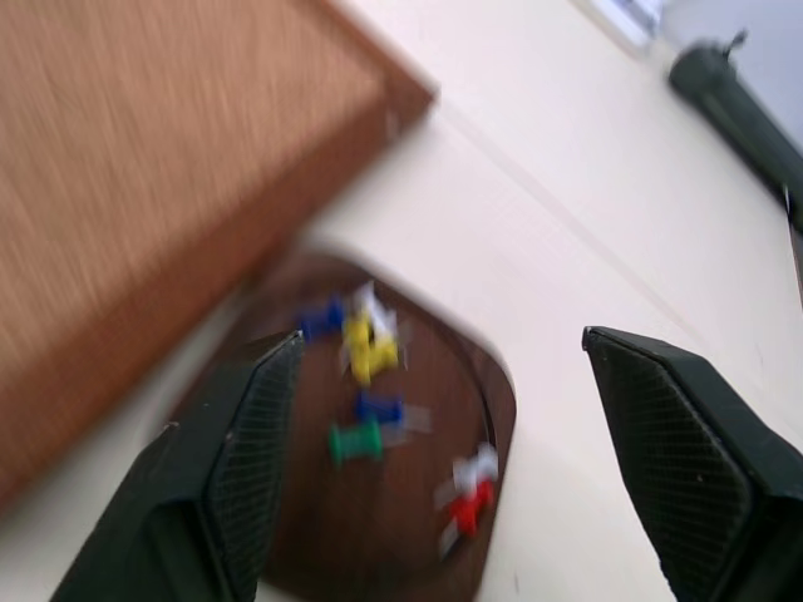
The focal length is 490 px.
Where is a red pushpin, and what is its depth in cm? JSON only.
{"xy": [464, 511], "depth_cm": 14.1}
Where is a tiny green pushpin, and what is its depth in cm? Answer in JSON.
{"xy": [358, 442], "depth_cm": 13.6}
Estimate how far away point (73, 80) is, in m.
0.135
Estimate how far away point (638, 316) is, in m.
0.261
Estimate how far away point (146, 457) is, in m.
0.062
